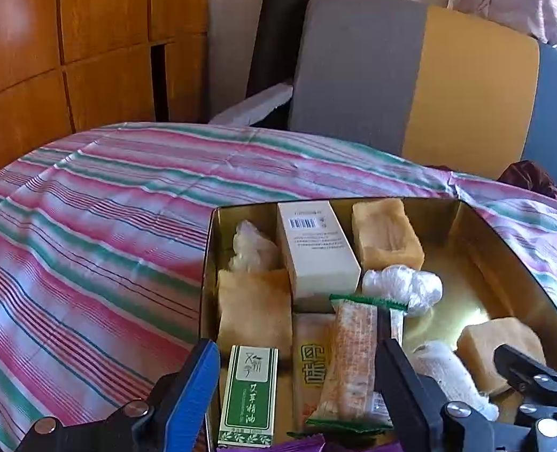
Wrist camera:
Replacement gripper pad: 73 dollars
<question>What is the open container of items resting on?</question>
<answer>A striped cloth</answer>
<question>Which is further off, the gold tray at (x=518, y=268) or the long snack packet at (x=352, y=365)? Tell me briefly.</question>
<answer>Looks like the gold tray.</answer>
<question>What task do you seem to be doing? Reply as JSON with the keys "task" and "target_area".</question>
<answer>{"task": "picking or placing small items", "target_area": "open container"}</answer>
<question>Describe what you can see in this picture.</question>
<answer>An open container holding small boxes, packets, soap-like blocks and crumpled white bundles sits on a multicoloured striped cloth, with black and blue gripper parts in the foreground.</answer>
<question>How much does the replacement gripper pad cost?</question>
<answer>73 dollars</answer>
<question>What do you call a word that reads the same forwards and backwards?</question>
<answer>It is called a palindrome.</answer>
